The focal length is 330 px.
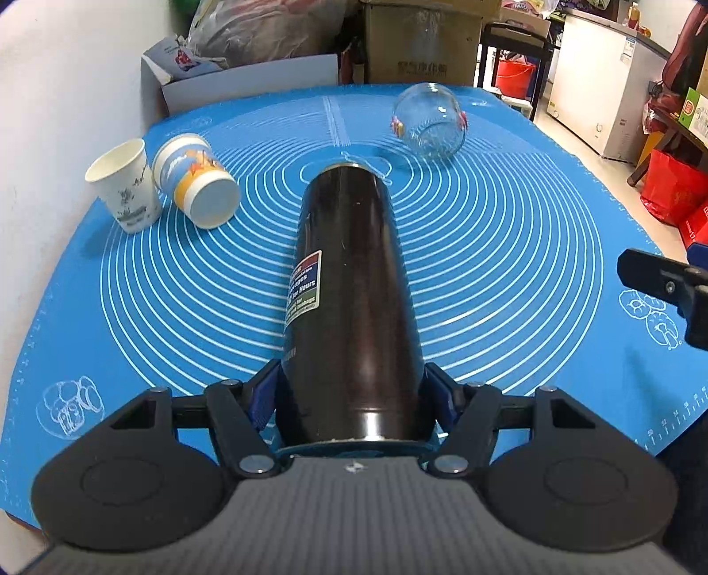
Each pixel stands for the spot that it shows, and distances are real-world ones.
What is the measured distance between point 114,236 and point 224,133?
0.759 feet

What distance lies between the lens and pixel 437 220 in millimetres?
275

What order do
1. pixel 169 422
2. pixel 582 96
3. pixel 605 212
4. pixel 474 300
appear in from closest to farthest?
pixel 169 422 < pixel 474 300 < pixel 605 212 < pixel 582 96

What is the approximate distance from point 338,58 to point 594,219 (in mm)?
508

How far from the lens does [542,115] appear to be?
1733 millimetres

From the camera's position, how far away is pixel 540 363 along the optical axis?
18.5 cm

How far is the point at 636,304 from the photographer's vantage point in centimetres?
20.9

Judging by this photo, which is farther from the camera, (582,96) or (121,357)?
(582,96)

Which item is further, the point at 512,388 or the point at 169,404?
the point at 512,388

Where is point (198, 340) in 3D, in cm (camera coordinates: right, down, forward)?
(-10.5, 3.5, 20.1)

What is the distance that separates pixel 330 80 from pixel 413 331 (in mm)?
576

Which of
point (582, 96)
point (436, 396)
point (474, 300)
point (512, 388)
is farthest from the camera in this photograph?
point (582, 96)

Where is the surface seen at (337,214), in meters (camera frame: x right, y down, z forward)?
(-0.009, -0.039, 0.172)

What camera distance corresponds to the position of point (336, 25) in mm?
556

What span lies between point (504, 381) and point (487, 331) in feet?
0.12

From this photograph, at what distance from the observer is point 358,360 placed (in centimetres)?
11.2

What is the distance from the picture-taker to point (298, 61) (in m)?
0.50

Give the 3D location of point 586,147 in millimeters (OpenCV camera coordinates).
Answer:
(1361, -825, 1462)

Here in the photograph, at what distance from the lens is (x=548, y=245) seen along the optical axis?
0.25 metres

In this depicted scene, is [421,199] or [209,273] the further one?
[421,199]

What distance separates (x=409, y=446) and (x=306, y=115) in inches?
18.62

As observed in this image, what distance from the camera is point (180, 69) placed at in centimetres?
46.1

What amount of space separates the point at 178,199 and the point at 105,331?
127mm
